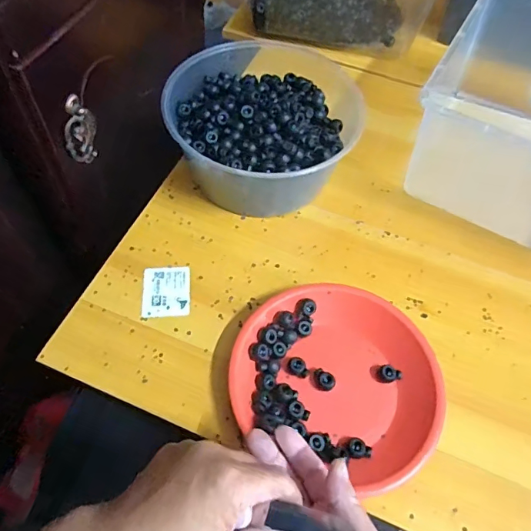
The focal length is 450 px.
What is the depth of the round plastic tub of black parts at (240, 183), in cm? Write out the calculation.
Edges: (161, 112), (367, 113)
Real size ≈ 25.6 cm
Size in the image = sqrt((367 - 161)^2 + (113 - 112)^2) = 206 px
Distance from the camera = focal length * real size / size in the image = 450 * 25.6 / 206 = 55.9 cm
